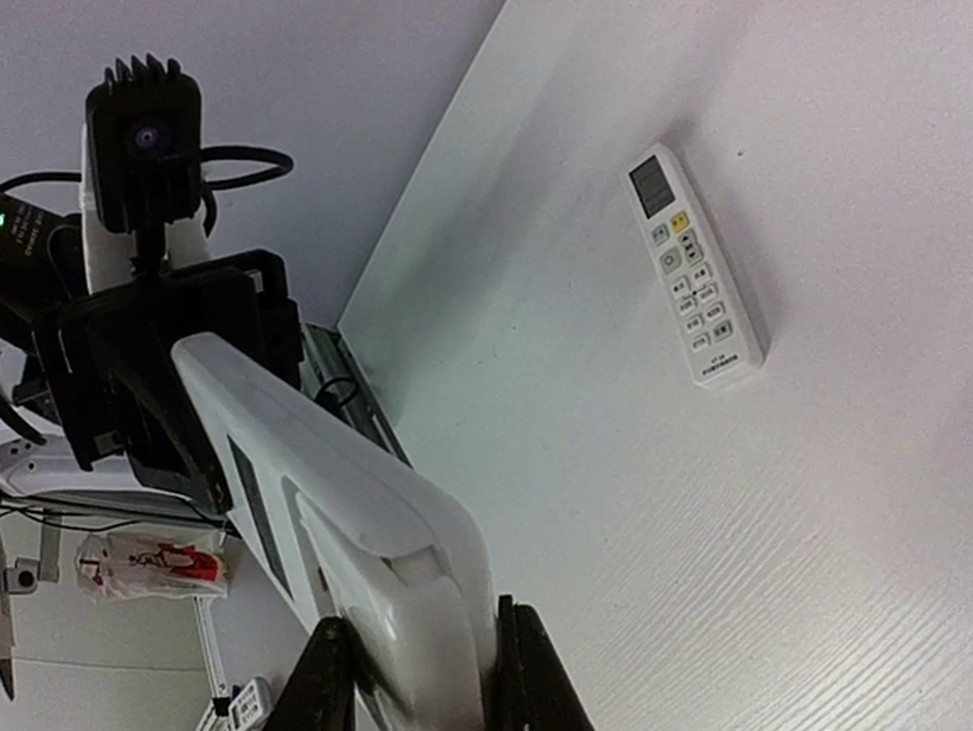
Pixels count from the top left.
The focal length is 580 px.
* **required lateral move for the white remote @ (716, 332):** right
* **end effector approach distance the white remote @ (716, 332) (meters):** 0.178
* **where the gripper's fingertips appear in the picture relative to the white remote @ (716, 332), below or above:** below
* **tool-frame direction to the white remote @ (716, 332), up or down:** down
